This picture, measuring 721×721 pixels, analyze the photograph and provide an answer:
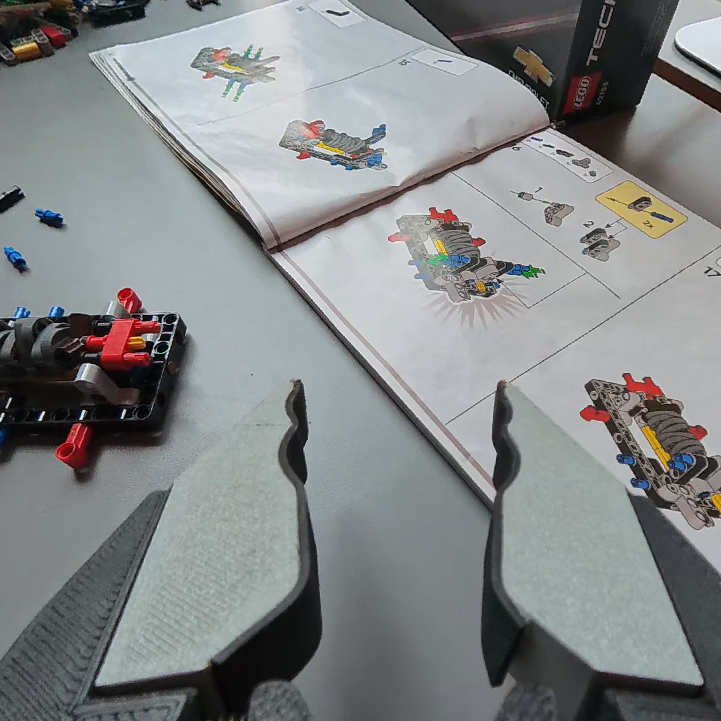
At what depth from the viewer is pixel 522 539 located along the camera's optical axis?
0.252 ft

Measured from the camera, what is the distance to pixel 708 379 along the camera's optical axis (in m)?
0.191

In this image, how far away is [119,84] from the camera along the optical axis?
38.1cm

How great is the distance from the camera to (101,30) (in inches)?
17.27

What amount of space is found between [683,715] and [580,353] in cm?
17.1

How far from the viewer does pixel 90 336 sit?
0.662 feet

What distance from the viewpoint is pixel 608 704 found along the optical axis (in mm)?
52

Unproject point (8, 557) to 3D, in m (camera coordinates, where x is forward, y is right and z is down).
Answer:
(0.173, -0.121, 0.071)

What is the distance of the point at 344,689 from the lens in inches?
5.35

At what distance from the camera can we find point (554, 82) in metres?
0.306

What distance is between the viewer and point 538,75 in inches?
12.55

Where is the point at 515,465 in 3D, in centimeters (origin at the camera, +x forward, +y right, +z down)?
(9.5, 3.2, 2.2)

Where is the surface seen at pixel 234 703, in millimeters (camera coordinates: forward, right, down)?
(60, -17, 46)
